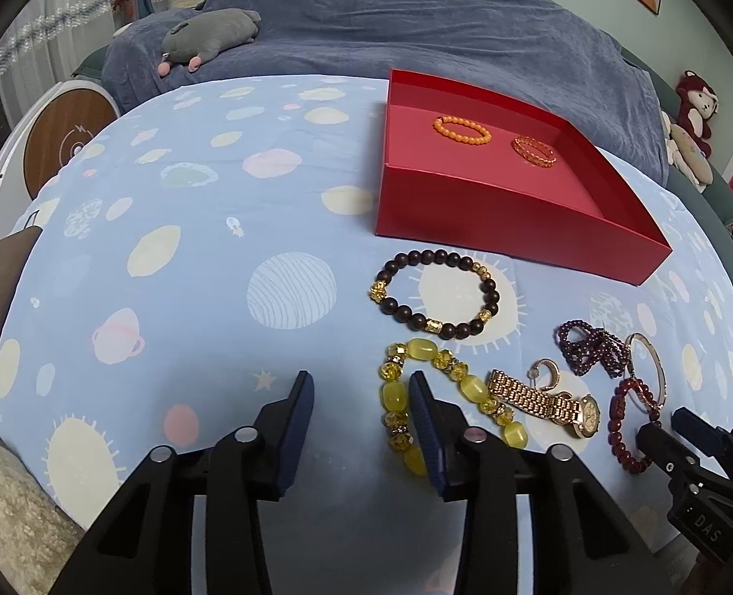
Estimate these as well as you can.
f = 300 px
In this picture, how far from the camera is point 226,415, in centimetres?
Approximately 10.9 cm.

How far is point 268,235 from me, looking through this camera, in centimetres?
About 16.7 cm from the camera.

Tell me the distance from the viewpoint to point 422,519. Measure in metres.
0.093 m from the camera.

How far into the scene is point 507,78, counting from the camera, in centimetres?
The depth is 72.2 cm.

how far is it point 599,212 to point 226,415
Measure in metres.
Close to 0.354 m.

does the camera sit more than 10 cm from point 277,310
yes

